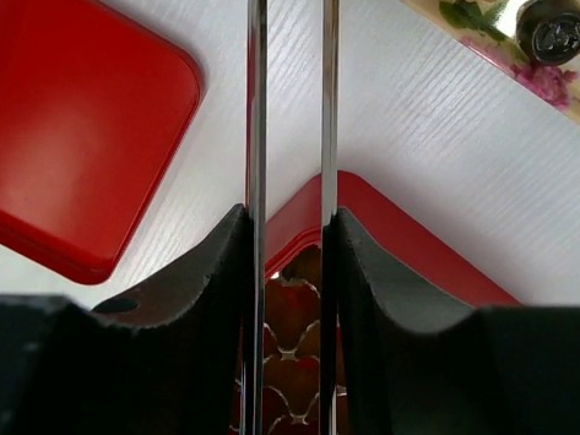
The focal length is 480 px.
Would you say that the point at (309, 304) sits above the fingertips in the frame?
no
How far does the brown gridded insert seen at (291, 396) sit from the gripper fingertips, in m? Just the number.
0.201
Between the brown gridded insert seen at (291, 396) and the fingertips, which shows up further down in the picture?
the brown gridded insert seen at (291, 396)
